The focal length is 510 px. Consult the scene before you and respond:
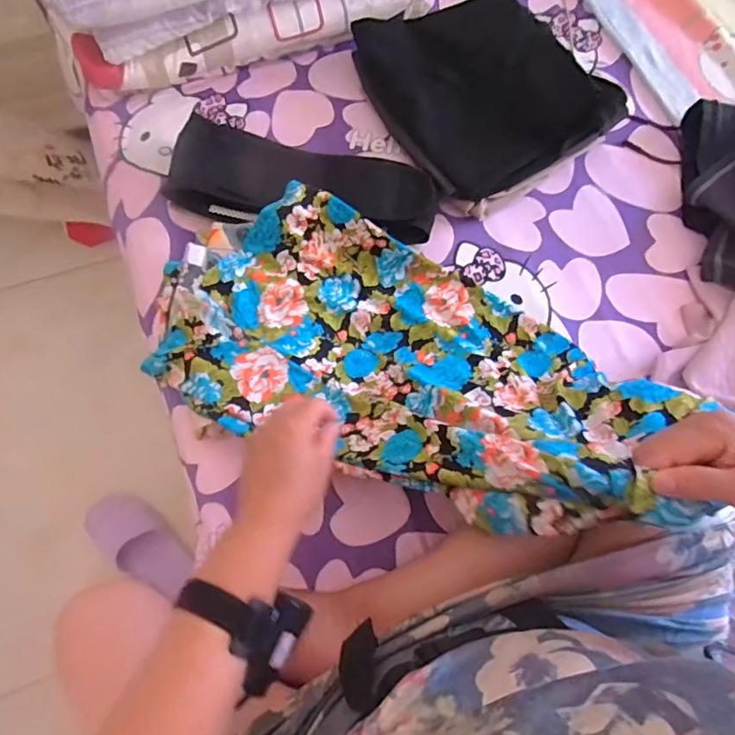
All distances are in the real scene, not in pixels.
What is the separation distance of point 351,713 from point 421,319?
0.42 meters

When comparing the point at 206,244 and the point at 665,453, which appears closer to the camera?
the point at 665,453

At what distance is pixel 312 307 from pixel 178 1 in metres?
0.43

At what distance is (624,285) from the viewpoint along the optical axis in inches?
26.53

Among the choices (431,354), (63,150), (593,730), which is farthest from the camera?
(63,150)

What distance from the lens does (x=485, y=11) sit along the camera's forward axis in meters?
0.77

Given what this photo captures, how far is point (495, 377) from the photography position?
594 millimetres

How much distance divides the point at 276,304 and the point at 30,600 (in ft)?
3.20

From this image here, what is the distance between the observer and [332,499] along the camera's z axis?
58.0 cm

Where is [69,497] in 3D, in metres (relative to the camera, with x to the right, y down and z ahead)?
(-0.712, 0.311, 1.238)

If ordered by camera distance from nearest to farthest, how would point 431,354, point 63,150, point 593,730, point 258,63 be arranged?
1. point 593,730
2. point 431,354
3. point 258,63
4. point 63,150

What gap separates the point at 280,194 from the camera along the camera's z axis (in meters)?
0.68

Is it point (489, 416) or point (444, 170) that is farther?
point (444, 170)

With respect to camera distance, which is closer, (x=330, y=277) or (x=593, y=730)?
(x=593, y=730)

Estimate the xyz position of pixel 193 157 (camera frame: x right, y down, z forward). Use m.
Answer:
(-0.230, -0.277, 0.679)

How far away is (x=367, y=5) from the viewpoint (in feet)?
2.54

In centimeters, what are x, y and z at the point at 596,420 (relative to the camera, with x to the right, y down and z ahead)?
(21.9, 5.1, 48.9)

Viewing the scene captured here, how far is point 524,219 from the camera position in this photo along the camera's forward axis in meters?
0.71

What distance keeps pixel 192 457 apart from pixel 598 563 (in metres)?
0.44

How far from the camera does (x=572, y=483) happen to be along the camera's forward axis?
37.3 cm

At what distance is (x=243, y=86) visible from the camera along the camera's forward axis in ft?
2.63

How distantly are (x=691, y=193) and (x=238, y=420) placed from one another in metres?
0.68

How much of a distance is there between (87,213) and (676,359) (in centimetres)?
116.3
